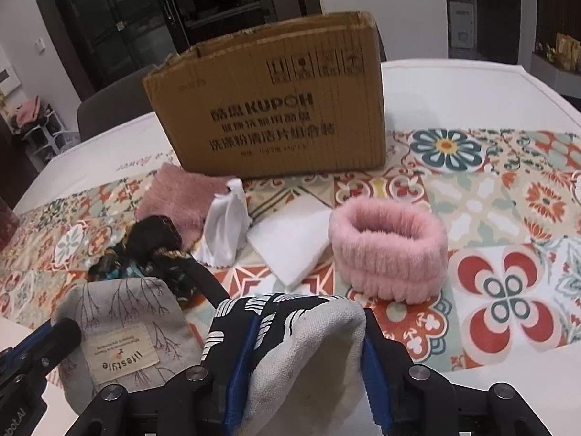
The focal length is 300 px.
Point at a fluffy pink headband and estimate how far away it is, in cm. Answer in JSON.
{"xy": [390, 248], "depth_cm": 17.8}
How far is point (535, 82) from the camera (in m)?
0.406
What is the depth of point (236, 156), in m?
0.303
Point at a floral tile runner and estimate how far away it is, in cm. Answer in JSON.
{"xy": [558, 254], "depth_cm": 19.4}
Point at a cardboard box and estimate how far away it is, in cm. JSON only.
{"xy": [287, 96], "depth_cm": 24.2}
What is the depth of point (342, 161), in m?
0.295
